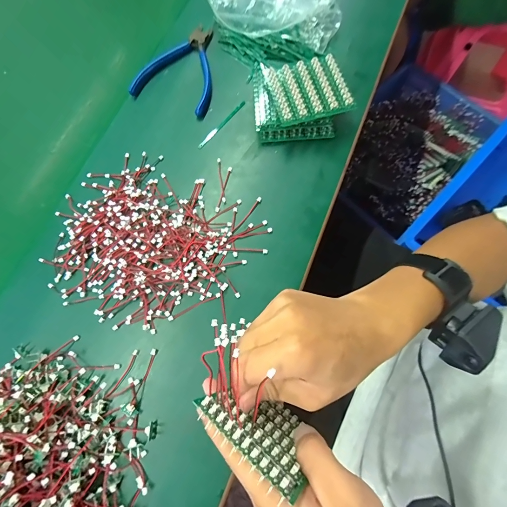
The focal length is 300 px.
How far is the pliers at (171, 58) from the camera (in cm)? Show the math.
Opposite edges: (199, 27), (198, 120)
True span parallel to the image plane ≈ 12.2 cm
Span in pixels = √((199 - 198)² + (120 - 27)²) = 93 px
Depth = focal length × true span / span in pixels = 300 × 12.2 / 93 = 39.4 cm
